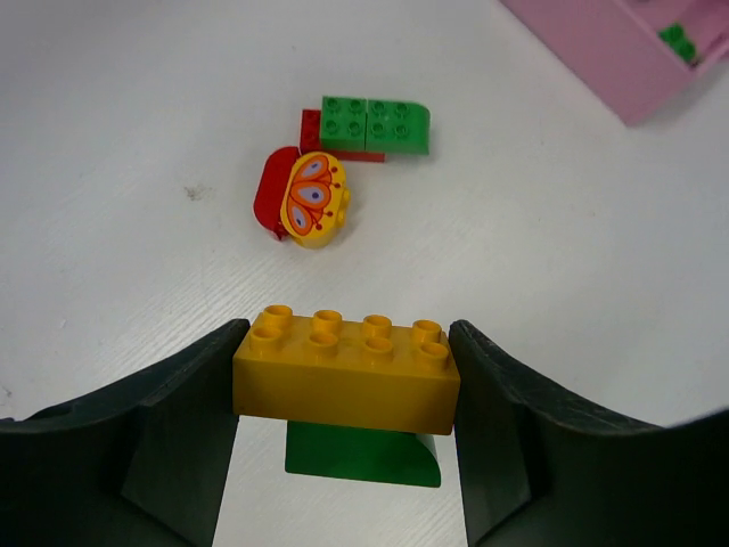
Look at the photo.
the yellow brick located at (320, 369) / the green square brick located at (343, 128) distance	22.7 centimetres
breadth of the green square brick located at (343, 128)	3.1 centimetres
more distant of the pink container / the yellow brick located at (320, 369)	the pink container
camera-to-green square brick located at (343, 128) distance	30.5 centimetres
